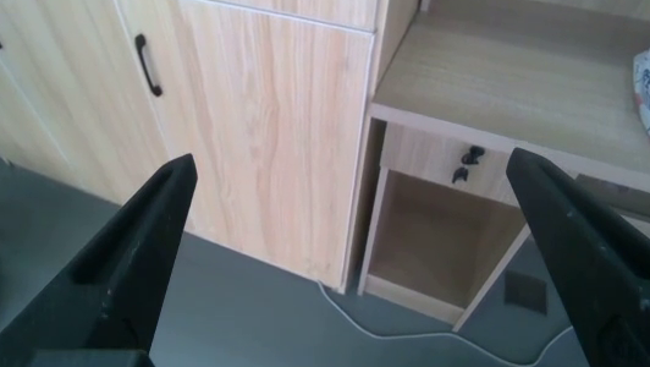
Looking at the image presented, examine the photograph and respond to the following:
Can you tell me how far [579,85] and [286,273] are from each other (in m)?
0.798

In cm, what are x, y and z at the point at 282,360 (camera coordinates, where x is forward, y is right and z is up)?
(96.3, -10.2, -43.3)

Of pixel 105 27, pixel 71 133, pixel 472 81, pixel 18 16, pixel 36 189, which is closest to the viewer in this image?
pixel 472 81

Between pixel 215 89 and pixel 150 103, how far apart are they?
0.182m

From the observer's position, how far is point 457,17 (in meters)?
0.725

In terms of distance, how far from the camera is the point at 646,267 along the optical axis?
0.087 m

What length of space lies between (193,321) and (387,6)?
884 mm

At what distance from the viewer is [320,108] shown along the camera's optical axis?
0.624m

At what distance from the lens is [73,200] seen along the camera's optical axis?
4.207ft

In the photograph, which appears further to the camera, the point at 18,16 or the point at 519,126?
the point at 18,16

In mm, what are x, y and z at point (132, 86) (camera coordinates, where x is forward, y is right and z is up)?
(761, -372, 186)

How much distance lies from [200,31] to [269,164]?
0.268 meters

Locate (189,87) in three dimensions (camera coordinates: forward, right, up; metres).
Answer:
(0.703, -0.240, 0.168)

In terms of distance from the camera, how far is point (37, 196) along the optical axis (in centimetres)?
129.4

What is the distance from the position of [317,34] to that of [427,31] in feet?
0.835

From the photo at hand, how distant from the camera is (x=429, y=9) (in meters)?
0.741

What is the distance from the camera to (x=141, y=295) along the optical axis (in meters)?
0.089

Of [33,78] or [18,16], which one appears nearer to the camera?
[18,16]

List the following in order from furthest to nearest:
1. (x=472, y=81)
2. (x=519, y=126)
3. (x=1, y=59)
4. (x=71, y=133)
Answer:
1. (x=71, y=133)
2. (x=1, y=59)
3. (x=472, y=81)
4. (x=519, y=126)

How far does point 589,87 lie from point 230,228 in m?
0.787

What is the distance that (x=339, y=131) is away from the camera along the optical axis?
0.643 m

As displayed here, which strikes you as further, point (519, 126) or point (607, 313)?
point (519, 126)

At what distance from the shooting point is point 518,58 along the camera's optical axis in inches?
25.73
